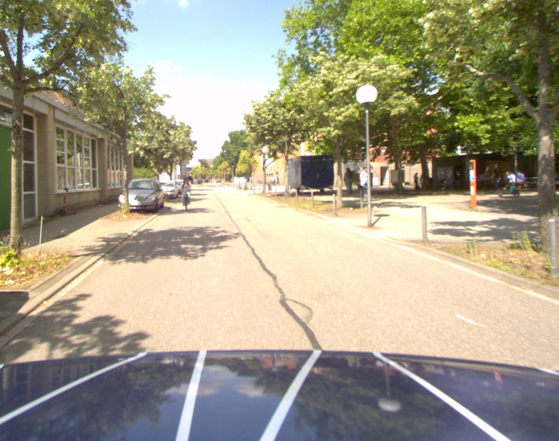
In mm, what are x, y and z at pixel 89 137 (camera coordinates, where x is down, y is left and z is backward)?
(-4571, 10763, -16912)

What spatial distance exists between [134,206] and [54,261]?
8.43m

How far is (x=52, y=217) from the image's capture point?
11.8m

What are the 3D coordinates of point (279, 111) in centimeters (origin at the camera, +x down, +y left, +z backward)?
(-705, 17, -2176)

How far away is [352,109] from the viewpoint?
1260 cm

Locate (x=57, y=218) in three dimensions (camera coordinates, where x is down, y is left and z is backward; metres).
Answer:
(0.00, 9.55, -12.94)

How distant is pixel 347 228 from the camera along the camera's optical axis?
11.3 m

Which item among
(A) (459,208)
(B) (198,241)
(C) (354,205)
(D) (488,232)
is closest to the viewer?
(B) (198,241)

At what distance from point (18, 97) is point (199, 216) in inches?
400

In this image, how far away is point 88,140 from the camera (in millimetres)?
17083

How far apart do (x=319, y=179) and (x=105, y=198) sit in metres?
15.6

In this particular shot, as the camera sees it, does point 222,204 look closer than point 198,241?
No

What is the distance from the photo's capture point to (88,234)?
9764mm

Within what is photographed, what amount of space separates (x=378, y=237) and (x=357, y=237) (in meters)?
0.49

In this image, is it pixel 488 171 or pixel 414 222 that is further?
pixel 488 171

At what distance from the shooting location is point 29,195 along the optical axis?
35.8ft

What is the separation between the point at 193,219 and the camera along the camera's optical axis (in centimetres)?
1365

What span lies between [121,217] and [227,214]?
4623mm

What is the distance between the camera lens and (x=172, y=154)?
29483mm

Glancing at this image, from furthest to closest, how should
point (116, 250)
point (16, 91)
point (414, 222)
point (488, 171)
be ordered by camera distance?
point (488, 171) → point (414, 222) → point (116, 250) → point (16, 91)

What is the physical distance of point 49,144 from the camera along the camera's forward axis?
37.5 feet

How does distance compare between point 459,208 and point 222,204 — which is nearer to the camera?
point 459,208

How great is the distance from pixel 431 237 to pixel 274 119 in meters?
15.2
